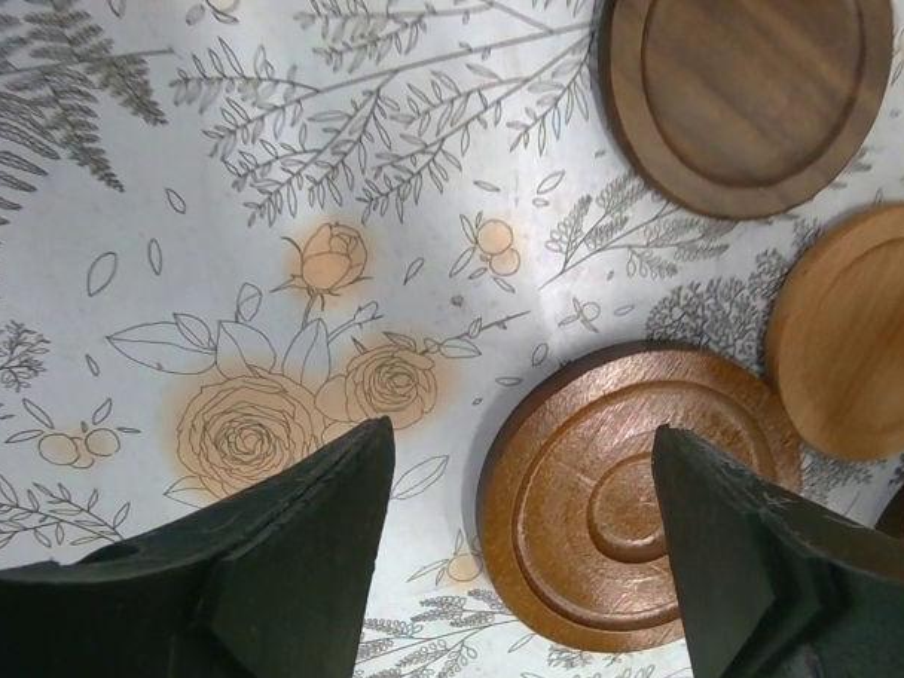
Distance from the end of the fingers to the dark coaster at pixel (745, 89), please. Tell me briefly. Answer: The fingertips are 0.119 metres from the dark coaster at pixel (745, 89).
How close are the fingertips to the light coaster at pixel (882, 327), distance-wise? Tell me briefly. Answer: 0.139 metres away.
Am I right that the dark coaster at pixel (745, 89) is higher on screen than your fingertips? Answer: Yes.
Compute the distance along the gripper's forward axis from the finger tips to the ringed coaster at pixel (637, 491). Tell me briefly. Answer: The ringed coaster at pixel (637, 491): 0.021 metres.
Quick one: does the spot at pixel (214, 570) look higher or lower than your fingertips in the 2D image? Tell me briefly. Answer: In the 2D image, the spot at pixel (214, 570) appears lower than the fingertips.
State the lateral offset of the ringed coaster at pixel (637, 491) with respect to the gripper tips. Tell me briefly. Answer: Approximately 0.036 metres to the right.
